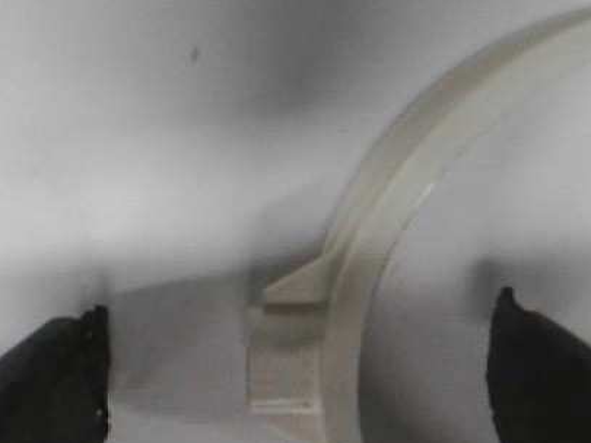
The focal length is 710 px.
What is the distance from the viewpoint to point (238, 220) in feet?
0.419

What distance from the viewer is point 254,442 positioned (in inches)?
5.40

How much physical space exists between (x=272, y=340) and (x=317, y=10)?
0.056 metres

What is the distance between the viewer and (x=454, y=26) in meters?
0.124

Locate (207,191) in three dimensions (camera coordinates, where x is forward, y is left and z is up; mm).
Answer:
(126, 15, 5)

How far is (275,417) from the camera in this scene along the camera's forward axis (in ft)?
0.406

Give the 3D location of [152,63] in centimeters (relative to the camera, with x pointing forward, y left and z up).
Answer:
(12.0, 2.4, 2.7)

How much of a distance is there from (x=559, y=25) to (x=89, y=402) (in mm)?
97

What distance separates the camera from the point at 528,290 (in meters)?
0.137

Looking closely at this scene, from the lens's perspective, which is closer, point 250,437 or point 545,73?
point 545,73

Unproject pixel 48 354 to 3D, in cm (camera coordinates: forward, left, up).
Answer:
(10.1, 3.5, -1.9)

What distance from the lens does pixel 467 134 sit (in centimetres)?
10.9

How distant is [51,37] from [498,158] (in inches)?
3.17

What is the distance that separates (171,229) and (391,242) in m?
0.040

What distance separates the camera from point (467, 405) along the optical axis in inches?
5.45

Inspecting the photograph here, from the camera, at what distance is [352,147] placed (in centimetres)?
12.7

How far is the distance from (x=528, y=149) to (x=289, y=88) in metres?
0.045

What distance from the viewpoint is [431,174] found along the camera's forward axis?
11.0 centimetres

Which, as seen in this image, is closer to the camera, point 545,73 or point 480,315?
point 545,73

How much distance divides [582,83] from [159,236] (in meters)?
0.081
